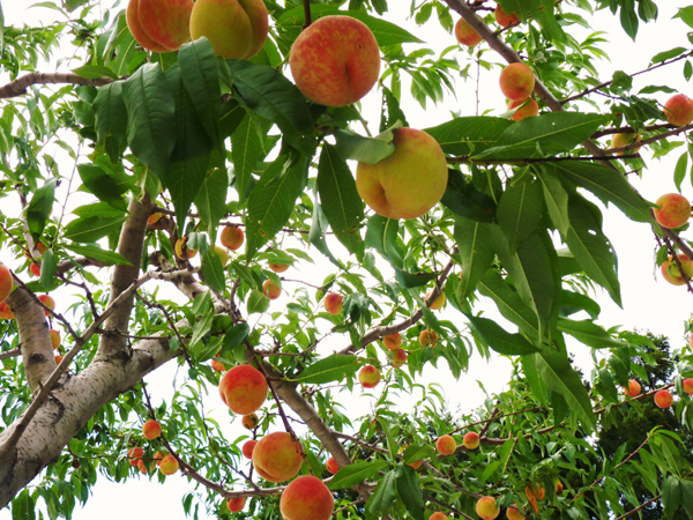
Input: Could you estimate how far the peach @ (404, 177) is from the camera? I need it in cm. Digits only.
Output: 45.7
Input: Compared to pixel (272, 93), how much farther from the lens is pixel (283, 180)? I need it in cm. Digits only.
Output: 9.6
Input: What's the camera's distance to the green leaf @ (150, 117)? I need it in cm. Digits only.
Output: 40.5
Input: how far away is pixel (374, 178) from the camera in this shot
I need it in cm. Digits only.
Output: 48.4
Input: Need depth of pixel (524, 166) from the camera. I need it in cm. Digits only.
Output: 47.8
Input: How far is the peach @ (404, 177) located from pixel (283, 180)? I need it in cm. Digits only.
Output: 11.4
